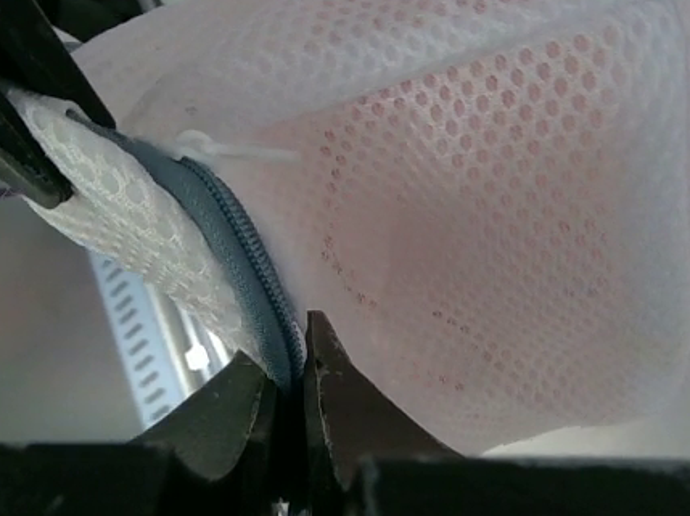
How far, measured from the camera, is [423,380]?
0.158 metres

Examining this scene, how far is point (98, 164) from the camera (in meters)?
0.094

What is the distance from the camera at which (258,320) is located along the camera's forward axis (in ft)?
0.331

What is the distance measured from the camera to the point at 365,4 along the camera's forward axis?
124mm

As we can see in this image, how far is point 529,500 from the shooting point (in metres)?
0.033

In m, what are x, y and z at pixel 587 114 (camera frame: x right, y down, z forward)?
(0.048, -0.028, 0.126)

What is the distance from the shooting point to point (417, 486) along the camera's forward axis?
0.110ft

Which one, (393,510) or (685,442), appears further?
(685,442)

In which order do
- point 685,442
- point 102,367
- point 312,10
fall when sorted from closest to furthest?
point 312,10 → point 685,442 → point 102,367

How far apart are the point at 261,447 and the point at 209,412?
1.5 centimetres

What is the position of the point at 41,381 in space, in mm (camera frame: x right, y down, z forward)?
(-215, 87, 435)

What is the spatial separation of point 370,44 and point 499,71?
1.01 inches

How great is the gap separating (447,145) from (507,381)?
2.58 inches

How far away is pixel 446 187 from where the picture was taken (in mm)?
136

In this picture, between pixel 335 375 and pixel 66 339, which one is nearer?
pixel 335 375

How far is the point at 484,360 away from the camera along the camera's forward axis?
0.159 meters

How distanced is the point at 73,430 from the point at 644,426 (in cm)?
34.2

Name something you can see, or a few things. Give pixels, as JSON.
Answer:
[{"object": "mesh dome", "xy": [504, 169]}]
